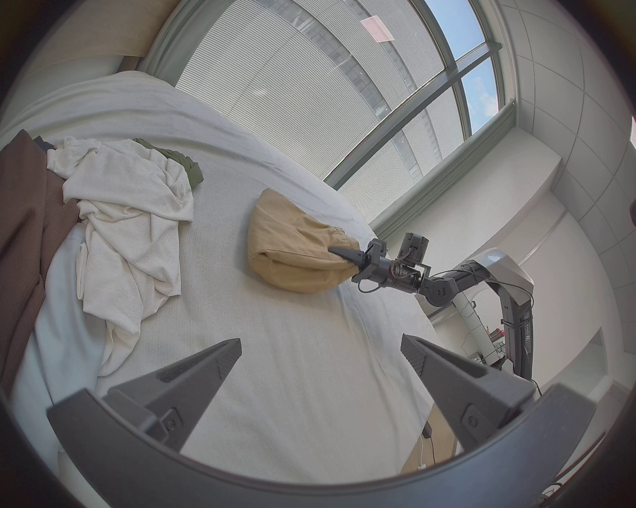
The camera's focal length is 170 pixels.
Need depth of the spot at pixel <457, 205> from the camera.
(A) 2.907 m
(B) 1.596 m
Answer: B
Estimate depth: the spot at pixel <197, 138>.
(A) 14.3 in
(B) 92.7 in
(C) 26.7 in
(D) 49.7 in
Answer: A
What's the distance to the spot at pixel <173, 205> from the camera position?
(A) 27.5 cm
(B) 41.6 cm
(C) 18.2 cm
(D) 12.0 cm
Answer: C
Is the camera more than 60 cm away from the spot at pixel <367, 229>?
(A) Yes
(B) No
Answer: A
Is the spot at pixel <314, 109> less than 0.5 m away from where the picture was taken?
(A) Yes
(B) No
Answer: B
